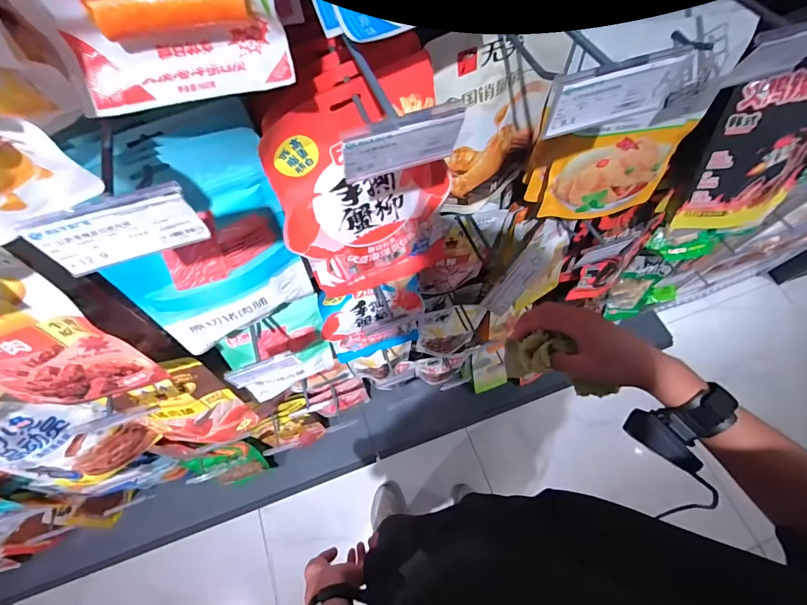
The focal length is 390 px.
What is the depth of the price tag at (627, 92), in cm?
27.7
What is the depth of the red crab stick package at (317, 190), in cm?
42.3
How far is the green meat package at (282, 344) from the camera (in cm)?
66.1
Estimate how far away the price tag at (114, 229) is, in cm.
22.6
